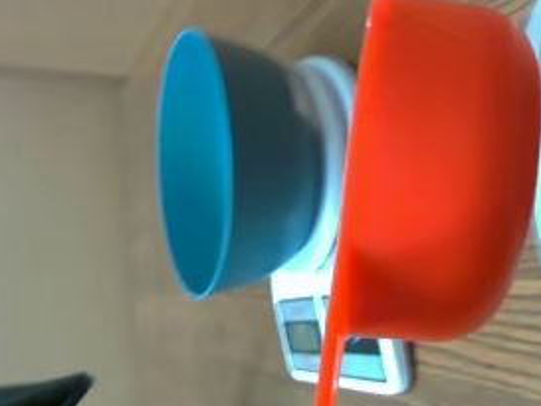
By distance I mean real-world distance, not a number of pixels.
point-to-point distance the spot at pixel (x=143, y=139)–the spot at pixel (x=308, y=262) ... 68.6 centimetres
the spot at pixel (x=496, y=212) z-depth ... 9.4 centimetres
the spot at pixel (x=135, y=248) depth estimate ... 113.5 centimetres
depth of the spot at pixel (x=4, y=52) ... 102.9 centimetres
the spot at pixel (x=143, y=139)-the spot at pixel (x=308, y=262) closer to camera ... The spot at pixel (x=308, y=262)
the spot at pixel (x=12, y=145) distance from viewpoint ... 113.0 centimetres
